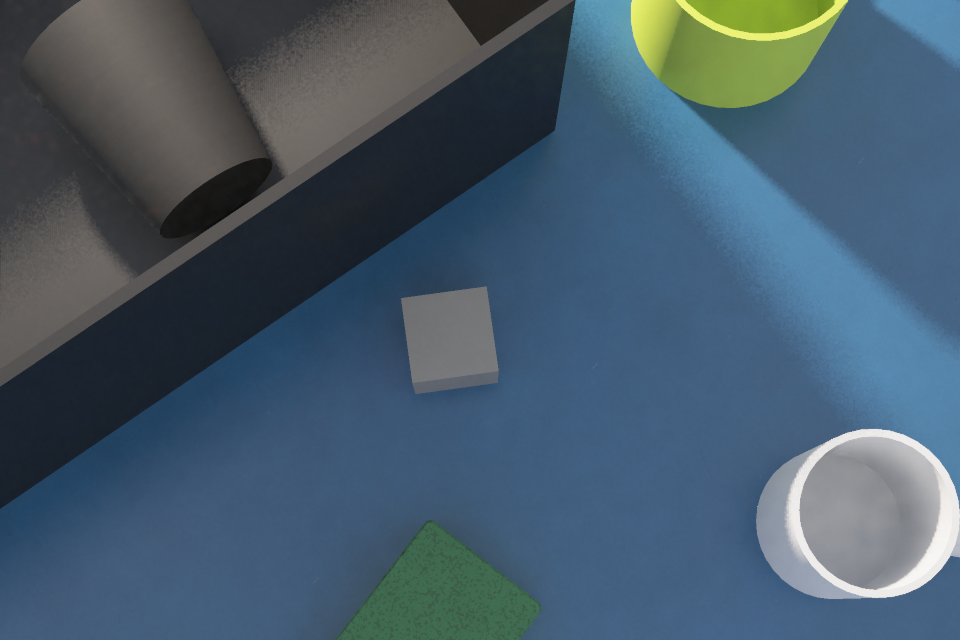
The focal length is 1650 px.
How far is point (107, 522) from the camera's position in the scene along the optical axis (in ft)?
2.440

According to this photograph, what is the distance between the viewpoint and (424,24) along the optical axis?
0.781 metres

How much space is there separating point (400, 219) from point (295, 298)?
60 mm

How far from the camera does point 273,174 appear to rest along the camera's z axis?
0.768 metres

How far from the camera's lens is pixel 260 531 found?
29.25 inches

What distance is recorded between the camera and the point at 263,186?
767 millimetres

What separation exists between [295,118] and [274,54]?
0.033 meters

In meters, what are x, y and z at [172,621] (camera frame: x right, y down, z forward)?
(-0.137, 0.134, 0.736)

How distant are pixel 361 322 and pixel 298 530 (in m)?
0.099

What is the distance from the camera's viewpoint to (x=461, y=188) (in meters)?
0.760

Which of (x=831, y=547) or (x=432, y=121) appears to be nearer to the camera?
(x=432, y=121)

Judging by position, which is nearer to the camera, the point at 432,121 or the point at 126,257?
the point at 432,121

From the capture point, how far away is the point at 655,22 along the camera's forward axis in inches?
28.77

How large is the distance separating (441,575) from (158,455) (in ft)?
0.467

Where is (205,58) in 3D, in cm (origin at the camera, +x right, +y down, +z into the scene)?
(-11.9, -11.3, 71.5)

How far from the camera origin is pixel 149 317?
0.624m

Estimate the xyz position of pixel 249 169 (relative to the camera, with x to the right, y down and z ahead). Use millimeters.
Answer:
(-100, -65, 717)

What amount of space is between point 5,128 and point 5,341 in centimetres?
10.1

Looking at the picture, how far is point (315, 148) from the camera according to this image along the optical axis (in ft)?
2.528

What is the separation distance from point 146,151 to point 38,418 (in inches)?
4.86
